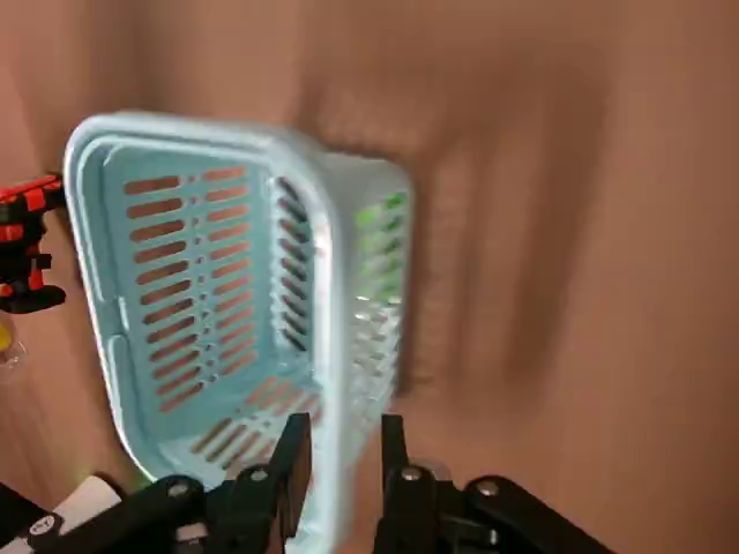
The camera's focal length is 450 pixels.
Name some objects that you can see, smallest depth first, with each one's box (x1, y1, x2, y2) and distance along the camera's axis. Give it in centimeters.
1. red and black toy: [0, 174, 66, 314], 57.6 cm
2. small yellow object: [0, 323, 13, 352], 87.1 cm

